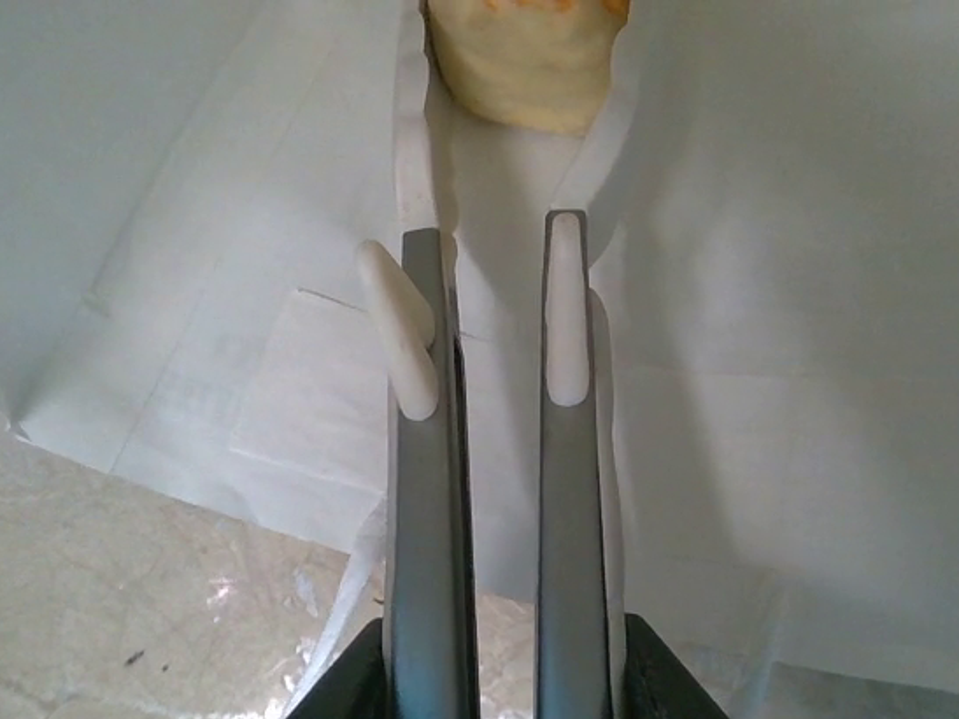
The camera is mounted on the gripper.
- You're trying to reach the bag at (810,263). Move left or right? Answer in JSON.
- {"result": "right"}
- Forward gap along the gripper's pointing direction between gripper tips and the bag at (810,263)? (in centimeters) Roughly is fine. Answer in JSON.
- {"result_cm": 12}
- In the gripper's own frame, what's the up/down move from the current aim to the bag at (810,263)? (in centimeters) Roughly is fine. Answer in JSON. Positive means up.
- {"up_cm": 2}
